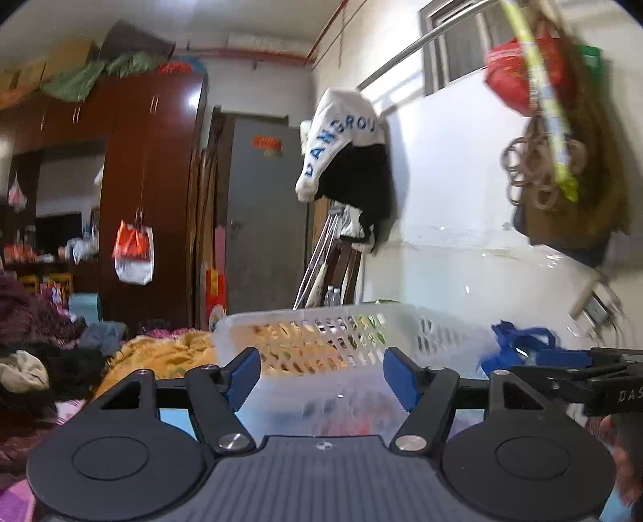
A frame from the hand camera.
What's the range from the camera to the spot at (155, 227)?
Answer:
Roughly 208.5 cm
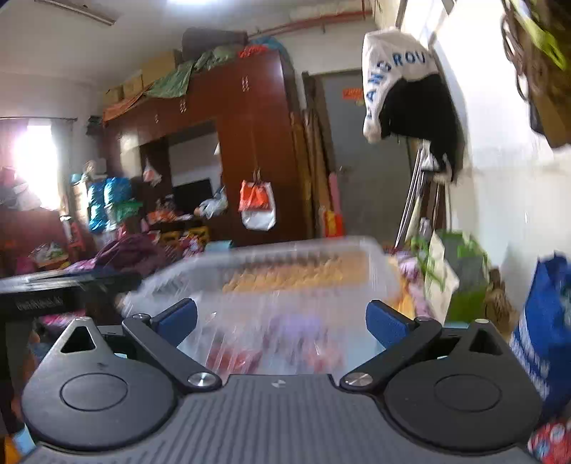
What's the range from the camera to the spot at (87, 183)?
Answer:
Roughly 286.7 cm
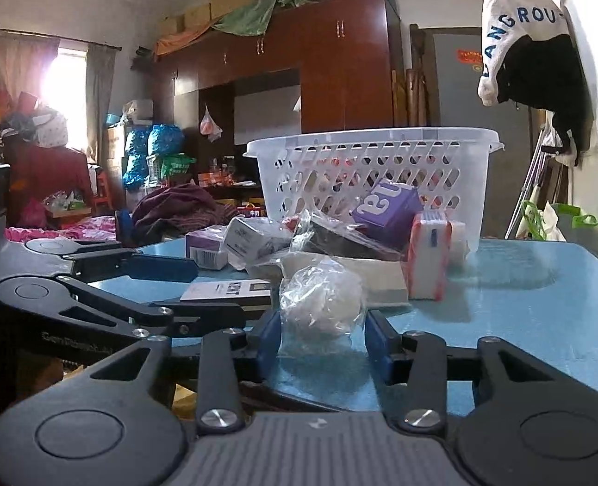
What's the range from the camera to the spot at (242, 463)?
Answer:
Roughly 4.7 cm
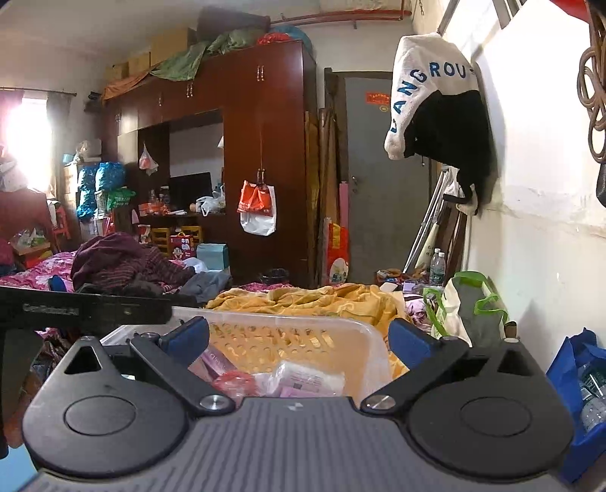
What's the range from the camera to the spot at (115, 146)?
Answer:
Roughly 281.0 cm
